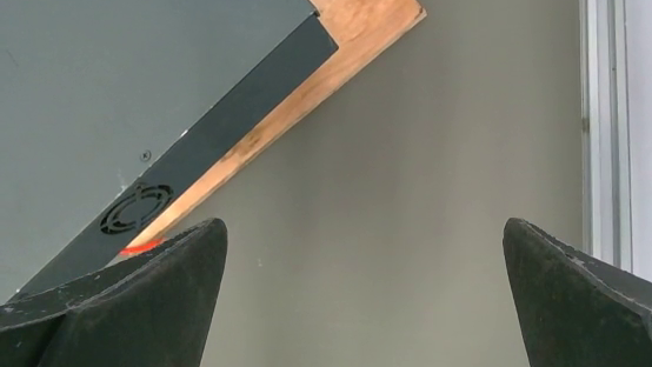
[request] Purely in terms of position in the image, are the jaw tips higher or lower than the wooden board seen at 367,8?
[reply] The jaw tips are lower in the image.
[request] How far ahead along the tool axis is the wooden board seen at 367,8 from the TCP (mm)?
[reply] Around 397 mm to go.
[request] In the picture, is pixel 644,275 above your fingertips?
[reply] No.
